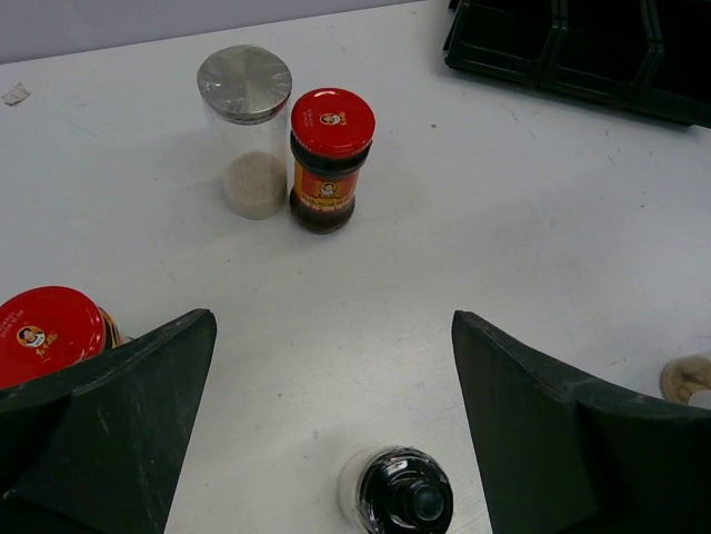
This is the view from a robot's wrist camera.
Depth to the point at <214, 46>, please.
21.1 in.
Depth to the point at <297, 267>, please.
16.9 in.
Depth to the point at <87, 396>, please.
3.1 in.
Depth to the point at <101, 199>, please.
17.1 in.
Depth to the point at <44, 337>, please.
9.6 in.
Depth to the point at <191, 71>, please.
20.3 in.
